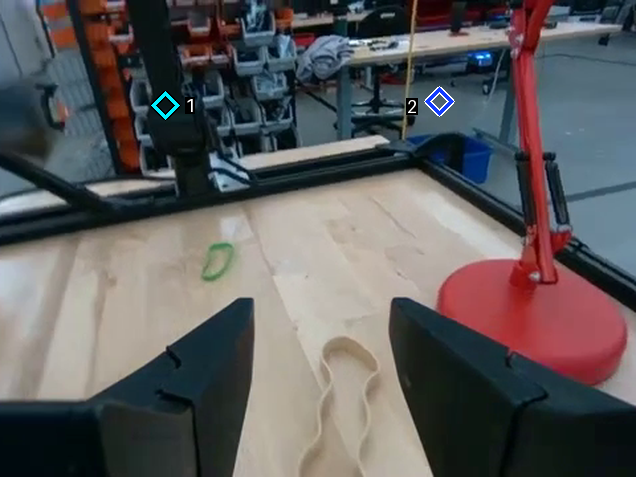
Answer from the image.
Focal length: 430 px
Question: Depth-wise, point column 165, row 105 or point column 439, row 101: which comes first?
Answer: point column 165, row 105

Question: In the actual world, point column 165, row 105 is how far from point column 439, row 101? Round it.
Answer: 3.8 m

